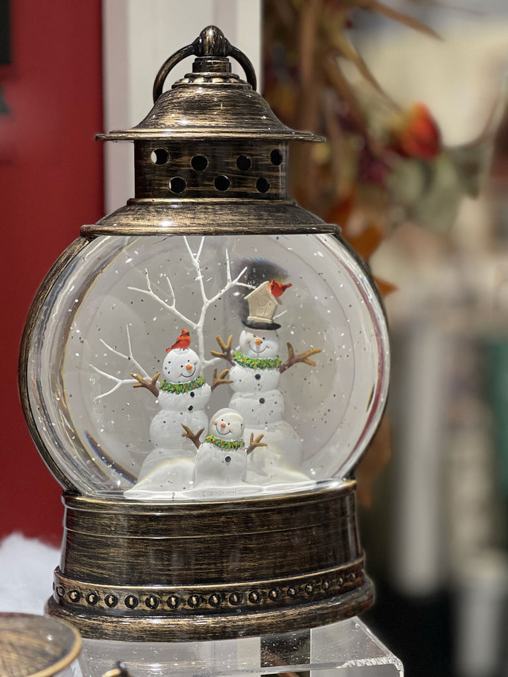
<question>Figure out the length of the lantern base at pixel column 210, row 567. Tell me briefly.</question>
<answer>It measures roughly 13.5cm.</answer>
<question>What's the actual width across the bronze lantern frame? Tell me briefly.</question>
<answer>14.9cm, roughly.</answer>
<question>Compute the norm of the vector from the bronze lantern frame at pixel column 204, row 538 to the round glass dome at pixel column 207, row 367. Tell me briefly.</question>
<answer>Roughly 7.8cm in a straight line.</answer>
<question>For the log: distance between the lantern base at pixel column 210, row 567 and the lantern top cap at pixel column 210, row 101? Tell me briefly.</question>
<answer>My estimate is 20.6cm.</answer>
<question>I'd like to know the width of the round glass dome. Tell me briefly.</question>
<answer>My estimate is 16.1cm.</answer>
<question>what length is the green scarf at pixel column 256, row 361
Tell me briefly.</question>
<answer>Maybe 2.2cm.</answer>
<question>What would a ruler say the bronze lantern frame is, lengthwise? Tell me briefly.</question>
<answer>It measures roughly 26.9cm.</answer>
